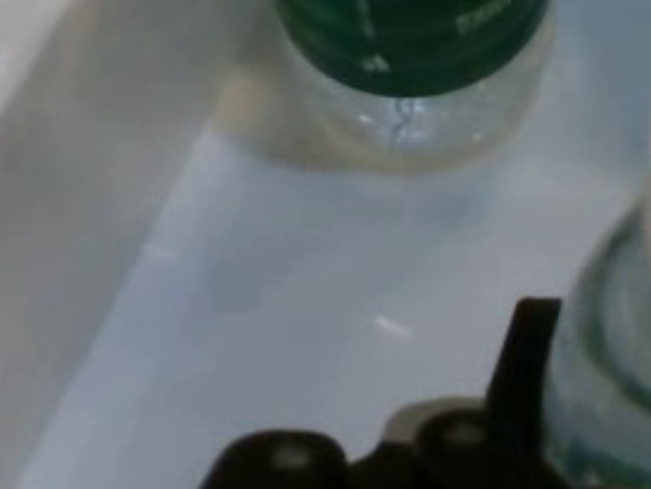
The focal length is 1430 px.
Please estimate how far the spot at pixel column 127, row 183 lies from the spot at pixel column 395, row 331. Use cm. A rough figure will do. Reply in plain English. The direct distance between the spot at pixel column 127, row 183 and the spot at pixel column 395, row 331 works out to 7 centimetres.
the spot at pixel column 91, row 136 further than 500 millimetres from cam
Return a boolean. False
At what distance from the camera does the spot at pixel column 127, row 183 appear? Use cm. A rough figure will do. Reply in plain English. Relative to the camera, the spot at pixel column 127, row 183 sits at a depth of 31 centimetres.
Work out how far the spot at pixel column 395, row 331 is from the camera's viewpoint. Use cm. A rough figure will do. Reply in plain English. The spot at pixel column 395, row 331 is at a depth of 31 centimetres.
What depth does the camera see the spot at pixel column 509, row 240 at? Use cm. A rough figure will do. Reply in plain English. The spot at pixel column 509, row 240 appears at a camera distance of 32 centimetres.
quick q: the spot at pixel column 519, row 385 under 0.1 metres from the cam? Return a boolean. False
